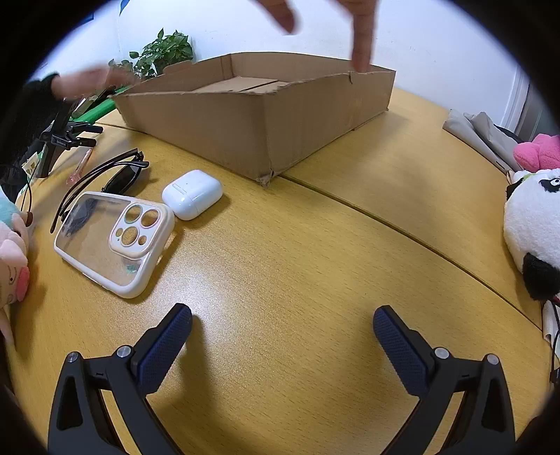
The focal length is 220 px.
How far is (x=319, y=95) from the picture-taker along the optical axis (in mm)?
151

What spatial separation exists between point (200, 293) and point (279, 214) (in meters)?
0.080

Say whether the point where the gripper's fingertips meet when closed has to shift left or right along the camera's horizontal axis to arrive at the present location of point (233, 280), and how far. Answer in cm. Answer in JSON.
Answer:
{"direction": "left", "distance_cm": 2.9}

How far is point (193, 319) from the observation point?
111 millimetres

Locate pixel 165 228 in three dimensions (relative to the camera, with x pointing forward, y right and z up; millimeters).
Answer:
(131, -77, 9)

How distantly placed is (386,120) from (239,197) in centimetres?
30.4

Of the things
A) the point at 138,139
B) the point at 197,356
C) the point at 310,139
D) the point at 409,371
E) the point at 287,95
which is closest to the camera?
the point at 409,371

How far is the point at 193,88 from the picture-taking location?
42.8 centimetres

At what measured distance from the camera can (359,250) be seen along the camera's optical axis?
0.140 m

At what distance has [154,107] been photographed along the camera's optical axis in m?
0.195

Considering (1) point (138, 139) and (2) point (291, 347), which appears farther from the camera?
(1) point (138, 139)

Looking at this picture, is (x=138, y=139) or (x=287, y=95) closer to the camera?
(x=287, y=95)

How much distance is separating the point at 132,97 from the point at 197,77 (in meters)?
0.298

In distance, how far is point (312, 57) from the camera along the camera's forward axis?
34.5 cm

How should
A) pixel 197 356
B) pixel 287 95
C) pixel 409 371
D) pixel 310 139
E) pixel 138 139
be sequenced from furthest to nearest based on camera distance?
pixel 138 139
pixel 310 139
pixel 287 95
pixel 197 356
pixel 409 371

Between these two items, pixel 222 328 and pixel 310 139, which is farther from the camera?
pixel 310 139

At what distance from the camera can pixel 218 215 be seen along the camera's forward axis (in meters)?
0.159

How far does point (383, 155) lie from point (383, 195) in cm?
7.7

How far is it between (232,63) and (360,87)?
1.489ft

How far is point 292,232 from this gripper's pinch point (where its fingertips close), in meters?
0.048

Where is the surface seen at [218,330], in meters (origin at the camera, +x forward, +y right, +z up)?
(0.108, -0.034, -0.049)

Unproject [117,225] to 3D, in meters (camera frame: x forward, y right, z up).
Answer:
(0.128, -0.121, 0.012)

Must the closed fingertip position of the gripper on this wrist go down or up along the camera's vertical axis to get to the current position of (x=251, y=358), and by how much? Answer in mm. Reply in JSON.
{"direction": "down", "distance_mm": 24}

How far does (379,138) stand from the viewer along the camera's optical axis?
248 millimetres

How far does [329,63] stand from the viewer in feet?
1.116

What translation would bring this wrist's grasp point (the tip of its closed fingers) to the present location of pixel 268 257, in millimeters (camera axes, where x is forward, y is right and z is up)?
(8, -8, 26)

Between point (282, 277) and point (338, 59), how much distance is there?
1.522 feet
